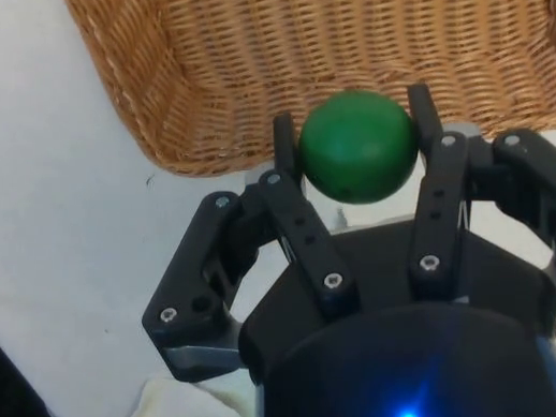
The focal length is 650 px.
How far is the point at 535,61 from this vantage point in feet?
1.374

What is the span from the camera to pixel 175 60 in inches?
16.99

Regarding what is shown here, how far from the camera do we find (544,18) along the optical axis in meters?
0.412

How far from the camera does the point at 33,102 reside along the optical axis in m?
0.475

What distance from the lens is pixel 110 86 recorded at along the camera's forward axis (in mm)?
391

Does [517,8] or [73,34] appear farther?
[73,34]

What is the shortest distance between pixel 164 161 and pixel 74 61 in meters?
0.098

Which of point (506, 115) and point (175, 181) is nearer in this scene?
point (506, 115)

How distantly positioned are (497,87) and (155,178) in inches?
10.34

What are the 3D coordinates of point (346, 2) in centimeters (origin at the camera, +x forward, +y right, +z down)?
(40.5, 4.2, -12.6)

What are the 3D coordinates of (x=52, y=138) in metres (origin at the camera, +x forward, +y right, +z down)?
(0.496, -0.171, -0.053)

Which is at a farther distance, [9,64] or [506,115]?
[9,64]

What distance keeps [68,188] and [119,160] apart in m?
0.055

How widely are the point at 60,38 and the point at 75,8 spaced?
9.2 centimetres

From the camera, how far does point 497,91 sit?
419mm

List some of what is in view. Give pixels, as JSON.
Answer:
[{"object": "ball", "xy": [356, 146]}]

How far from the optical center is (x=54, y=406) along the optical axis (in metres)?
0.749

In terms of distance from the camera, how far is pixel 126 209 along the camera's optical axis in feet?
1.777
